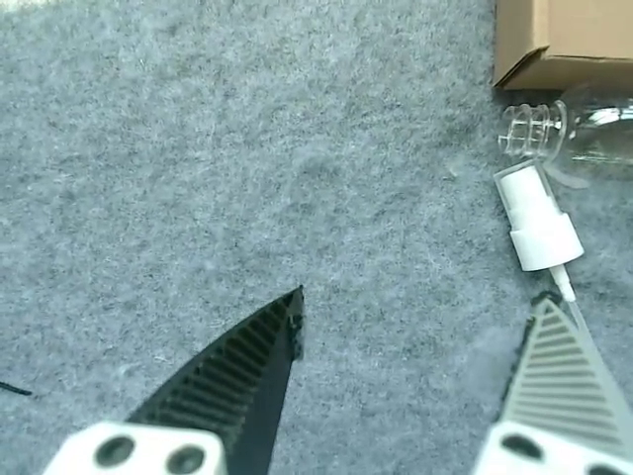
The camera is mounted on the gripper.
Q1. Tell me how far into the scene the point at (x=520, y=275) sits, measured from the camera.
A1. 0.187 metres.

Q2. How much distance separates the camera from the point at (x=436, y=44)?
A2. 0.186 metres.

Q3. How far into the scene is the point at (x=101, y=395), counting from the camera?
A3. 0.208 metres.

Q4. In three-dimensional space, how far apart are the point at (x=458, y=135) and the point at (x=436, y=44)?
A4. 0.039 metres.

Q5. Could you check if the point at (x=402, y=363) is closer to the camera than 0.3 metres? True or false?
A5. True.

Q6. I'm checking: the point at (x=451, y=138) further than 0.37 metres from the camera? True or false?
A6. False.

